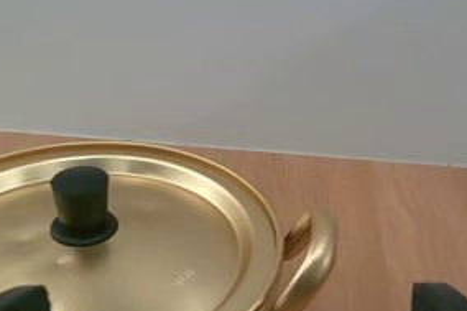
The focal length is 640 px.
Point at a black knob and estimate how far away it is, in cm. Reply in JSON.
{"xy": [83, 224], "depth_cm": 25.5}
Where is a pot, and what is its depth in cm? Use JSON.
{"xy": [155, 250], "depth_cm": 26.2}
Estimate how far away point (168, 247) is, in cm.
26.6
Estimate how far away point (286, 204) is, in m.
0.442
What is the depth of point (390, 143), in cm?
50.5
